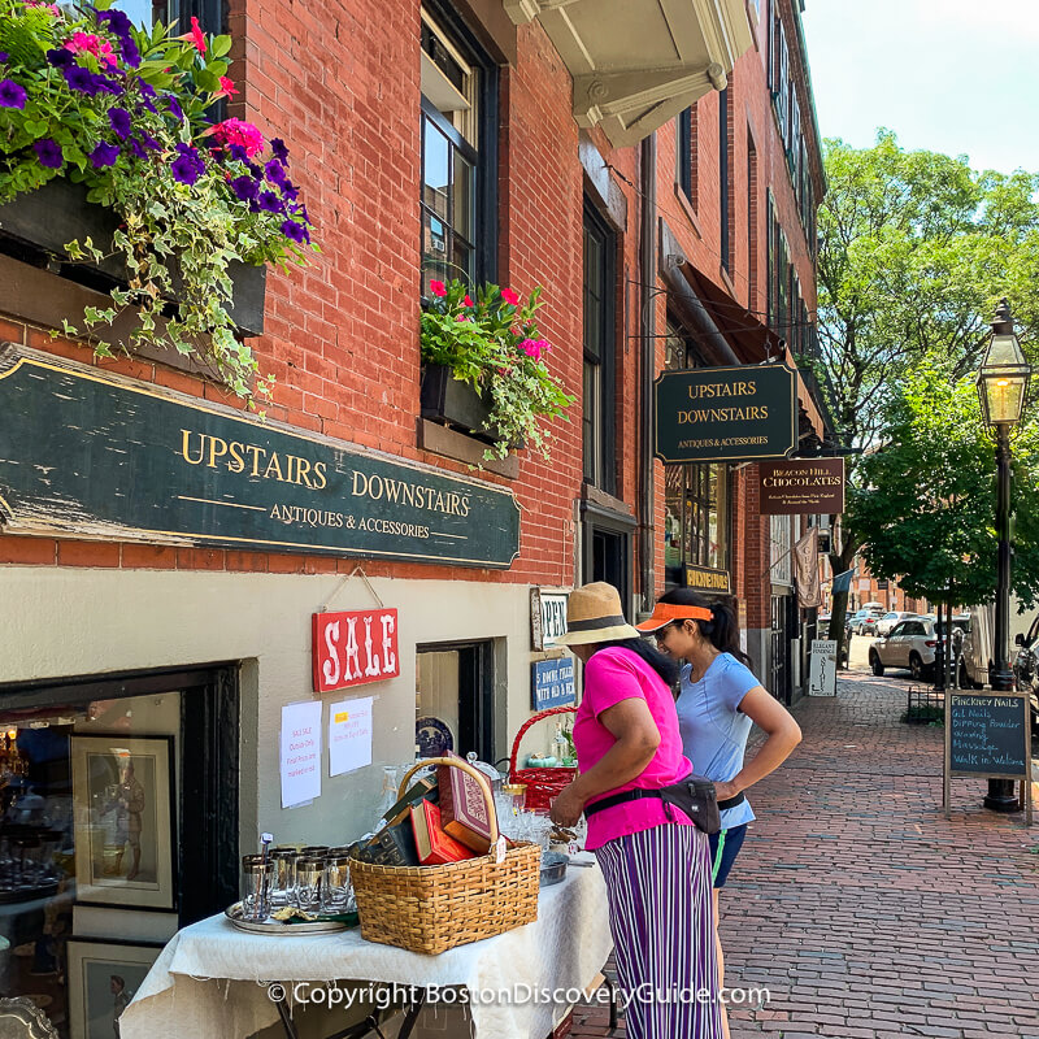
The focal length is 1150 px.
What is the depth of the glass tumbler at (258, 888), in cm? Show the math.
Edge pixels: (257, 854), (256, 922)
True size ~ 21.0 cm
Size in the image = sqrt((257 - 256)**2 + (922 - 854)**2) = 68 px
Distance = focal length * true size / size in the image = 1150 * 21.0 / 68 = 355.1 cm
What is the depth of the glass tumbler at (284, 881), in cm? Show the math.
Edge pixels: (284, 848), (283, 906)
True size ~ 18.2 cm
Size in the image = sqrt((284 - 283)**2 + (906 - 848)**2) = 58 px
Distance = focal length * true size / size in the image = 1150 * 18.2 / 58 = 360.9 cm
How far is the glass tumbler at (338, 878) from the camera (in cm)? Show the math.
Edge pixels: (335, 849), (335, 914)
True size ~ 20.5 cm
Size in the image = 914 - 849 = 65 px
Distance = focal length * true size / size in the image = 1150 * 20.5 / 65 = 362.7 cm
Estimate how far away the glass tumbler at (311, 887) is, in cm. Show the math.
Edge pixels: (310, 854), (308, 912)
True size ~ 18.1 cm
Size in the image = sqrt((310 - 308)**2 + (912 - 854)**2) = 58 px
Distance = focal length * true size / size in the image = 1150 * 18.1 / 58 = 358.9 cm
